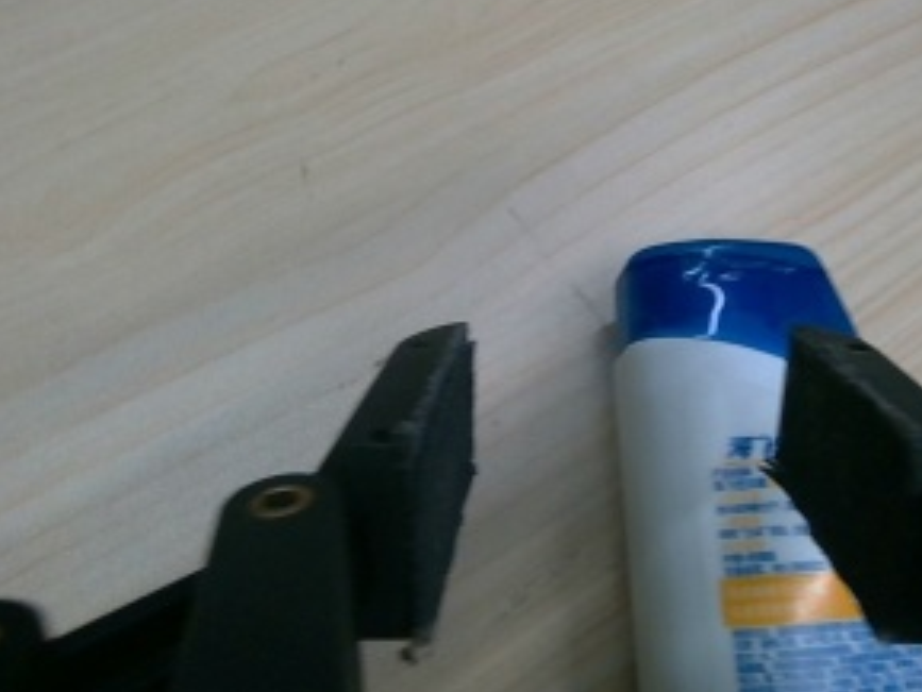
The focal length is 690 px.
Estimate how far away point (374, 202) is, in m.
0.169
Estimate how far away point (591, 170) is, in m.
0.179
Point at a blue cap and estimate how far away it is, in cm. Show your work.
Location: (725, 291)
Endpoints: (617, 285), (839, 304)
Apparent span = sqrt((839 - 617)**2 + (304 - 285)**2) = 223 px
Actual span ~ 4.4 cm
Depth = focal length * actual span / apparent span = 690 * 4.4 / 223 = 13.6 cm
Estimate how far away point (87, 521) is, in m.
0.136
